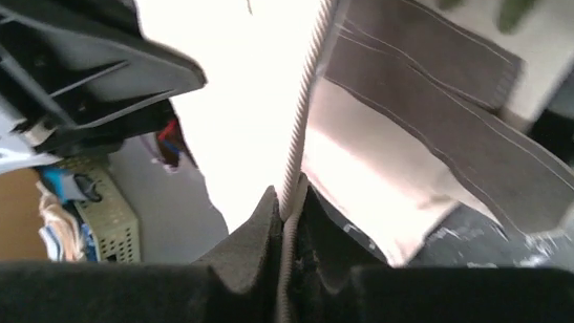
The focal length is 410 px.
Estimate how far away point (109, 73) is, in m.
0.202
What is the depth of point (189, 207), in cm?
57.2
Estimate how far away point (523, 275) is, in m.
0.033
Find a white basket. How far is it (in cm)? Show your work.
Position in the image: (111, 219)
Endpoints: (83, 218), (125, 200)
Span in pixels = √((125 - 83)² + (218 - 200)²) = 46 px
True span ≈ 8.0 cm
Distance = focal length · true span / span in pixels = 410 · 8.0 / 46 = 71.3 cm
